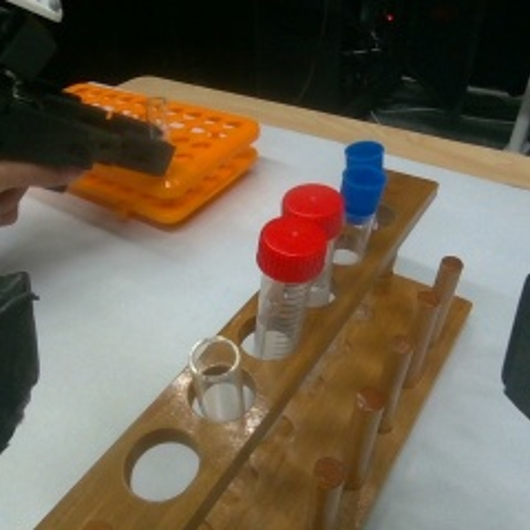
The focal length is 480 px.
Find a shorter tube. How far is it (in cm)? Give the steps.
Pixel: (213, 358)
Endpoints: (212, 339), (221, 420)
Size in pixels = √((221 − 212)² + (420 − 339)²) = 81 px
True size ≈ 2.5 cm
Distance from the camera = focal length × true size ÷ size in pixels = 480 × 2.5 ÷ 81 = 14.8 cm
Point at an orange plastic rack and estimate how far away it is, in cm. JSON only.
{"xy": [213, 135], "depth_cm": 40.5}
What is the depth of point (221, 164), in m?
0.389
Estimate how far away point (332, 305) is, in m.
0.186
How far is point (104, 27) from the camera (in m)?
1.442
